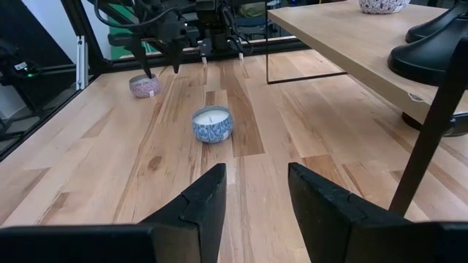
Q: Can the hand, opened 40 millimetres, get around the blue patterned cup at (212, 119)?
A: Nope.
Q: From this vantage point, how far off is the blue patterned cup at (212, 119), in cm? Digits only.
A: 35.7
